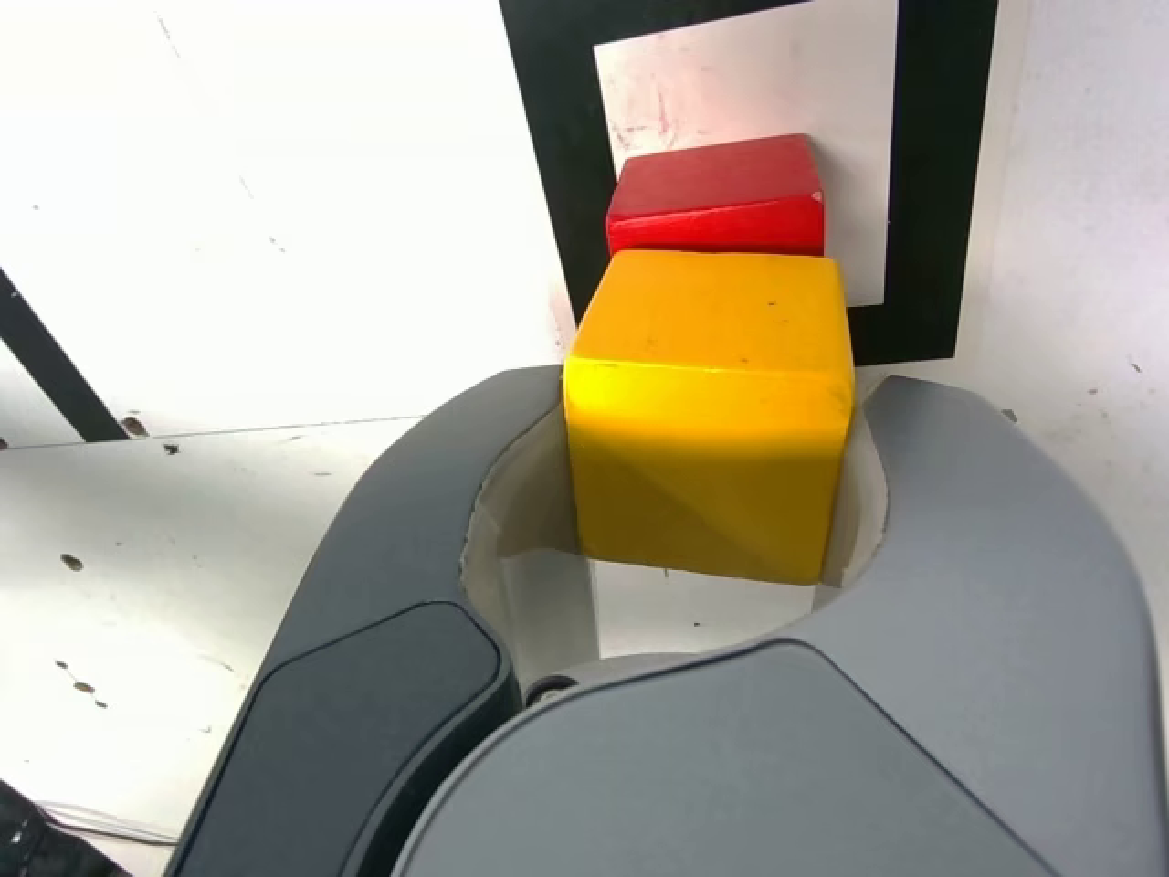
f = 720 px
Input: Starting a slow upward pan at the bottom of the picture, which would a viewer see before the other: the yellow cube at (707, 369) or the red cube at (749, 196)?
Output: the yellow cube
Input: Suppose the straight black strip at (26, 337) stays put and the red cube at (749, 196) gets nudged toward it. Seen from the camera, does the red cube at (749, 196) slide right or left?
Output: left
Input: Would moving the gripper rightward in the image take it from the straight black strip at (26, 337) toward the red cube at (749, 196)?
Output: yes
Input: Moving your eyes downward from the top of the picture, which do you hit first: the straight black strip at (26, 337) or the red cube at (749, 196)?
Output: the red cube
